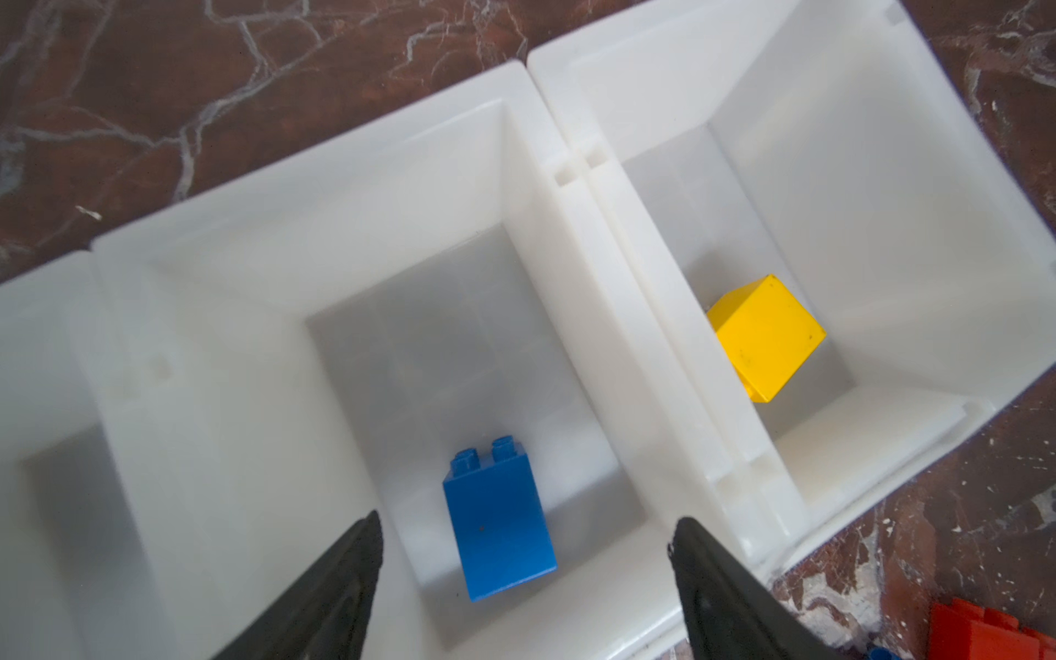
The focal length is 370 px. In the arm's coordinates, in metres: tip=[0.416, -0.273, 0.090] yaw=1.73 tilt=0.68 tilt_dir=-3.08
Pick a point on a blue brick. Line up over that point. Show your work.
Blue brick: at (495, 530)
Going straight down, the gripper lands at: (517, 503)
Offset right in the image: about -0.008 m
Offset up in the image: about -0.008 m
Image right, in the arm's axes = (cos(yaw), sin(yaw)) = (cos(1.73), sin(1.73)) = (-0.159, 0.987)
Image up, in the arm's axes = (-sin(yaw), cos(yaw)) = (-0.987, -0.159)
Move = offset right * image right + offset up * image up = -0.008 * (-0.159, 0.987) + (-0.008) * (-0.987, -0.159) = (0.009, -0.007) m
Goal = tip + move = (0.416, -0.273) + (0.009, -0.007) = (0.425, -0.280) m
Distance to move = sqrt(0.009^2 + (-0.007)^2) = 0.011 m
Lined up before moving (within 0.02 m)? 0.011 < 0.02, so yes
